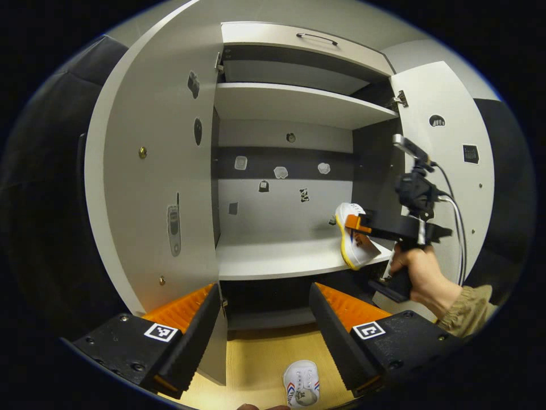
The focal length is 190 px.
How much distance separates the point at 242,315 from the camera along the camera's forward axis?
39.6 centimetres

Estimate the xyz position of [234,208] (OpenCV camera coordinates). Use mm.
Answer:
(-120, 11, 552)

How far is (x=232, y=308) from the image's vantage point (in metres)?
0.422

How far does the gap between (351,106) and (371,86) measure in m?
0.207

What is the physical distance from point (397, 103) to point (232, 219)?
0.615 m

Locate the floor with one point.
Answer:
(257, 359)

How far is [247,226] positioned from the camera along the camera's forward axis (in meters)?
0.566

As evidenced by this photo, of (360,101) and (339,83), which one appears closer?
(360,101)

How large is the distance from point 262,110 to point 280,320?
620mm

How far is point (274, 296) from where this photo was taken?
1.592 feet

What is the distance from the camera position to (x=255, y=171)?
21.13 inches

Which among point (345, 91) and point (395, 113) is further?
point (345, 91)

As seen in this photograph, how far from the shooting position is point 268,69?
386 mm

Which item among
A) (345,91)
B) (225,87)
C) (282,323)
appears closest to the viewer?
(225,87)

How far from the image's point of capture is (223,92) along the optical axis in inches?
11.67

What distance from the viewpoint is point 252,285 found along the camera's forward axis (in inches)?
21.31

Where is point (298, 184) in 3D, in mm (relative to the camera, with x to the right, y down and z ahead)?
(81, -71, 557)

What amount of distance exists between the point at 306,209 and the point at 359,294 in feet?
1.194
